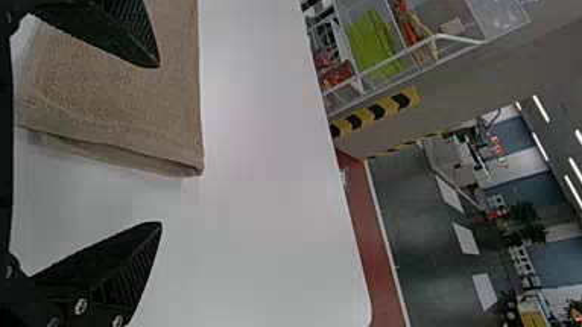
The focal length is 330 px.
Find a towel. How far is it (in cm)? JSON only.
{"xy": [105, 110], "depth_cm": 30.0}
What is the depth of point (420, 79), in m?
2.273
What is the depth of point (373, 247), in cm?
292.4
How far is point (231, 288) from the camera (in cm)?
34.8
